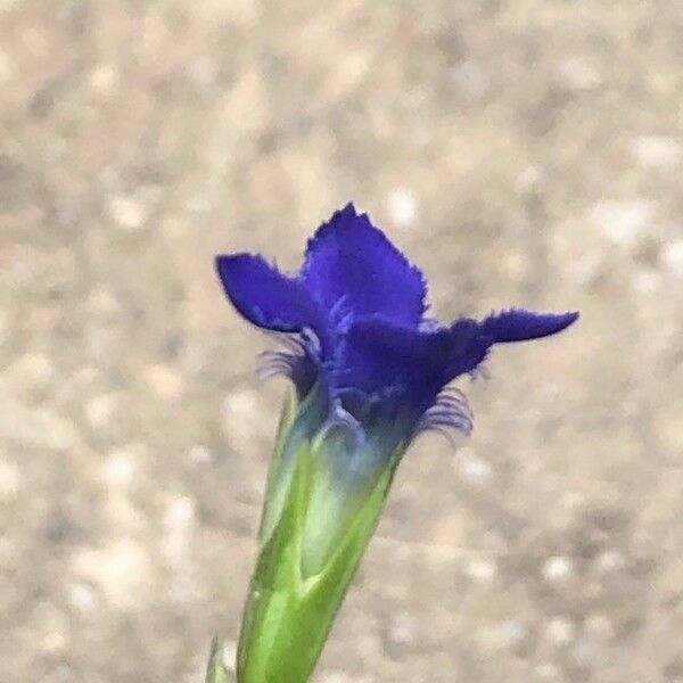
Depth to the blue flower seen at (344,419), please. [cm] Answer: roughly 17.6 cm
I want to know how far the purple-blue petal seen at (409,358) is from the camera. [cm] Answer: roughly 17.4 cm
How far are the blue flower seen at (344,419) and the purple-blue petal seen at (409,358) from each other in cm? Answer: roughly 0.8 cm
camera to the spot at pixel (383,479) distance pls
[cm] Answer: roughly 17.8 cm
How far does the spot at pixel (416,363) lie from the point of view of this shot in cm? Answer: roughly 17.5 cm
